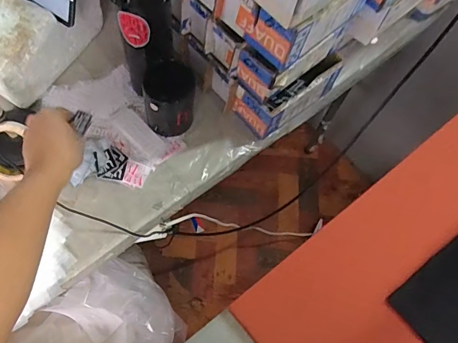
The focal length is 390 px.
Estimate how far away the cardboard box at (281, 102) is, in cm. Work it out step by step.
Edges: (245, 123), (338, 56)
Actual size ~ 18.5 cm
Size in pixels = sqrt((338 - 245)**2 + (123 - 56)**2) = 115 px
Depth = focal length * actual size / size in pixels = 390 * 18.5 / 115 = 62.7 cm
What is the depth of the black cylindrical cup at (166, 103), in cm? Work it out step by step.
Edges: (169, 59), (169, 137)
Actual size ~ 12.3 cm
Size in pixels = 137 - 59 = 78 px
Depth = focal length * actual size / size in pixels = 390 * 12.3 / 78 = 61.5 cm
